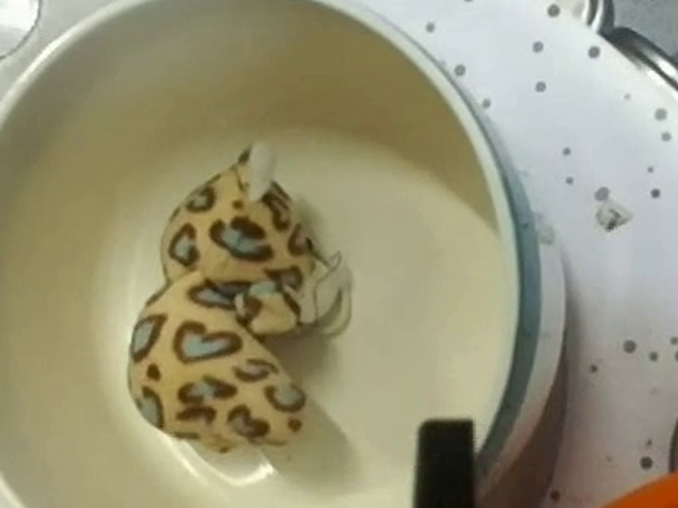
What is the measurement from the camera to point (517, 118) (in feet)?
1.026

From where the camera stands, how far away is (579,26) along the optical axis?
31.0 centimetres

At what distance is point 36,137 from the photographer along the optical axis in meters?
0.277

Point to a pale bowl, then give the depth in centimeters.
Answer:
(399, 194), 29.2 centimeters

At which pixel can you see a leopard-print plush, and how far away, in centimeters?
[216,320], 26.8 centimeters

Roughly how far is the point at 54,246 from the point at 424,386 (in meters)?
0.089

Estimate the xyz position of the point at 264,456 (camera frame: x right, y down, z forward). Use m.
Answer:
(-0.017, 0.048, 0.292)

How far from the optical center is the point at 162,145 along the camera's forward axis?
0.968 ft

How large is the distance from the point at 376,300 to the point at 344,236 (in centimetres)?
1.7

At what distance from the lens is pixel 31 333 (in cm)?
28.6

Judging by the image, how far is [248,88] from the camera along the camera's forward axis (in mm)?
285

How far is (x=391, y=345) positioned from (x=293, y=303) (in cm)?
2.7

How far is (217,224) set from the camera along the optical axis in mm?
275

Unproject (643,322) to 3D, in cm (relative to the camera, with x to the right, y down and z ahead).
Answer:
(7.4, 1.6, 29.4)

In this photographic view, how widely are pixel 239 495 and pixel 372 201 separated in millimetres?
76

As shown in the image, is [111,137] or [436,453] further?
[111,137]

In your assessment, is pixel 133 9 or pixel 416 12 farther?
pixel 416 12

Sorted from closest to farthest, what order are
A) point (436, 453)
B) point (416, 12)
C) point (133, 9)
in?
1. point (436, 453)
2. point (133, 9)
3. point (416, 12)

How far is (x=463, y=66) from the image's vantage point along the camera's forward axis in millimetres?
321
